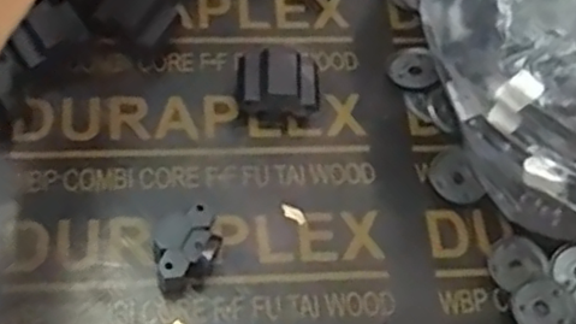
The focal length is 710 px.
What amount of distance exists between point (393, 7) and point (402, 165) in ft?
0.476

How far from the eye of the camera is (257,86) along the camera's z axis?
1.681 ft

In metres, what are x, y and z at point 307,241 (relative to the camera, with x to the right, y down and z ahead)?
(0.013, 0.056, 0.503)

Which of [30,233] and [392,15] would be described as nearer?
[30,233]

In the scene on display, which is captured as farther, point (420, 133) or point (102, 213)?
point (420, 133)

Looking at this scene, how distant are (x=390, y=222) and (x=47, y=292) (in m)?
0.245

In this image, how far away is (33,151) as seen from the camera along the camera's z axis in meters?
0.496

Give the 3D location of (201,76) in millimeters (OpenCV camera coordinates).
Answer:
(-67, -66, 550)

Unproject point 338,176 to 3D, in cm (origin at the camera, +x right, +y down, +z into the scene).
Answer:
(3.7, 1.1, 52.9)

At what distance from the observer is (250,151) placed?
528 millimetres

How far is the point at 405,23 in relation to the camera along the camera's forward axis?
23.58 inches

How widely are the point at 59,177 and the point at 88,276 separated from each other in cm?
7.7

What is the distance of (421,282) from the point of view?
500 millimetres

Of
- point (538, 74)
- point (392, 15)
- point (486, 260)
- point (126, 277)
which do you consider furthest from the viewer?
point (392, 15)

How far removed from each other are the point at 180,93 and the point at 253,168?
3.24 inches

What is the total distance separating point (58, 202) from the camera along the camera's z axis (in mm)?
485

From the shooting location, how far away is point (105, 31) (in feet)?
1.750

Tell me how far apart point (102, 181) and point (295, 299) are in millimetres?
159

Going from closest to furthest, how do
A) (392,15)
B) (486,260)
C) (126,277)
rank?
(126,277), (486,260), (392,15)

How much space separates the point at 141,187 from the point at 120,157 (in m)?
0.028

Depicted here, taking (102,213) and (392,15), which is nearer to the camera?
(102,213)

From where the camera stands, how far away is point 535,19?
1.427 ft

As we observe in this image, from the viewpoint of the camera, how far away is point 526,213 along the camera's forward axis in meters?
0.489
